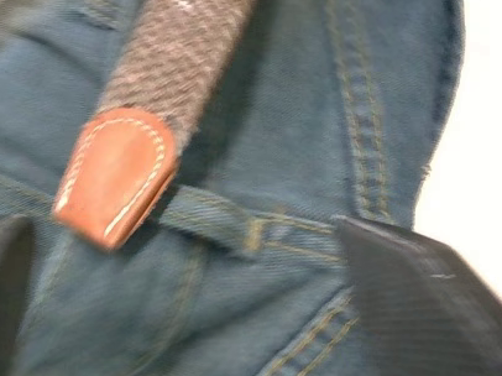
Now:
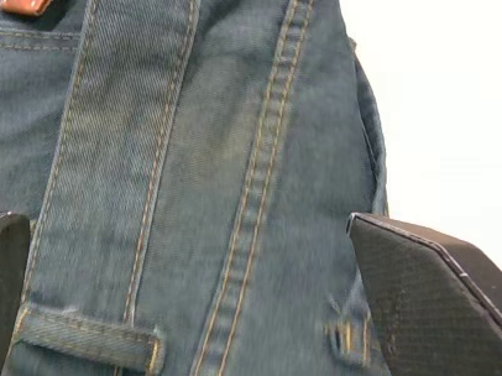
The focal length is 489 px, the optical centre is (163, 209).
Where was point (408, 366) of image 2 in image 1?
on the gripper
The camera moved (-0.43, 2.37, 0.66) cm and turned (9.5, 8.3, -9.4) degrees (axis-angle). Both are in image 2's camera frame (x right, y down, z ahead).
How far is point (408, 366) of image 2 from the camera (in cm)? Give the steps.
In image 1: it moves with the camera, so can't triangulate
Depth ~ 8.1 cm
